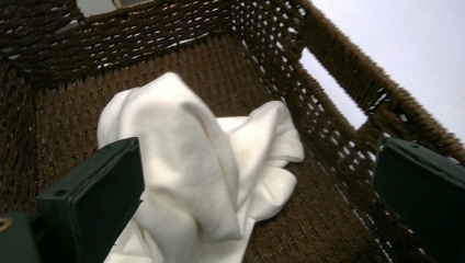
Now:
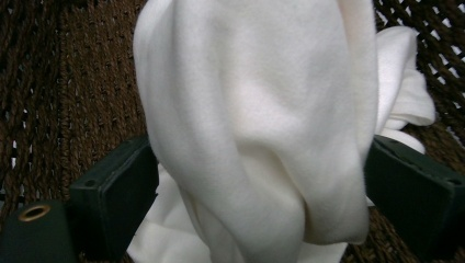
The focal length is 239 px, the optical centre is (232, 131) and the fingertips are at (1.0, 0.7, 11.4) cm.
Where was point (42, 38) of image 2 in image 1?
[23, 120]
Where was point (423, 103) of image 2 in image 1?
[296, 147]
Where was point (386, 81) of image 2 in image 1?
[261, 139]
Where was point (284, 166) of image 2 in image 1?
[176, 197]
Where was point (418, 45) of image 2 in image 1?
[290, 109]
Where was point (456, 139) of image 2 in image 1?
[323, 169]
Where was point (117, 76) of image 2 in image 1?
[85, 143]
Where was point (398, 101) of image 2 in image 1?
[280, 147]
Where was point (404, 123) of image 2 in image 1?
[286, 161]
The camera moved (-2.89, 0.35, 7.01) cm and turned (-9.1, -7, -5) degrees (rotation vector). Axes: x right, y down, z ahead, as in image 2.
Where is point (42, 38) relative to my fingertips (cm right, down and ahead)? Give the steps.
Same point in image 1: (23, 120)
Lens distortion: small
Without the rotation = (23, 120) rotated by (9.1, 7, 5) degrees = (69, 68)
Disparity in y = 68 - 38 = 30 px
Pixels from centre = 68 - 131 = -63 px
Depth = (focal length × move down - pixels from centre × move ahead) / disparity = (239 × 0.35 - (-63) × 7.01) / 30 = (83.65 - (-441.63)) / 30 = 525.28 / 30 = 17.5 cm
Right of the camera ≈ -14.1 cm
Down from the camera ≈ -6.9 cm
From the fingertips = (right, down, depth) - fingertips = (-14.1, -6.9, 17.5) - (1.0, 0.7, 11.4) = (-15.1, -7.6, 6.1) cm
Would closing now pinch that exact spot? no
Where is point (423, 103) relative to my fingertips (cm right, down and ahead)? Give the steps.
Same point in image 1: (296, 147)
Lens distortion: small
Without the rotation = (296, 147) rotated by (9.1, 7, 5) degrees = (328, 116)
Disparity in x = 328 - 423 = -95 px
Pixels from centre = 328 - 232 = 96 px
Depth = (focal length × move right - pixels from centre × move ahead) / disparity = (239 × (-2.89) - 96 × 7.01) / (-95) = (-690.71 - 672.96) / (-95) = -1363.67 / (-95) = 14.4 cm
Right of the camera ≈ 11.7 cm
Down from the camera ≈ -1.7 cm
From the fingertips = (right, down, depth) - fingertips = (11.7, -1.7, 14.4) - (1.0, 0.7, 11.4) = (10.7, -2.4, 3.0) cm
Would closing now pinch that exact spot? no
